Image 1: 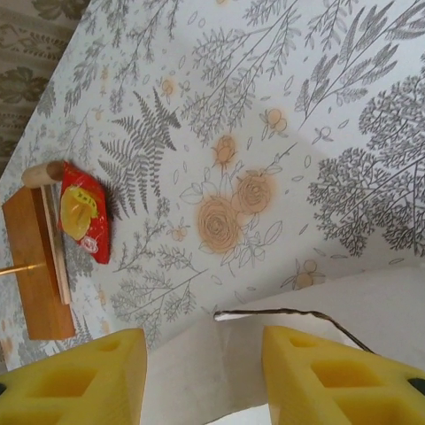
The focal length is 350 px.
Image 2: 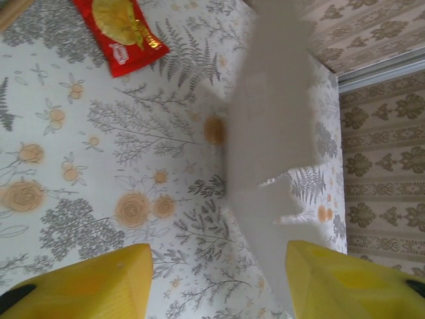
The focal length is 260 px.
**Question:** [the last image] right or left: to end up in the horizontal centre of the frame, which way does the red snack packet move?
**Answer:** right

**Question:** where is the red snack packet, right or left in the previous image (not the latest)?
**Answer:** left

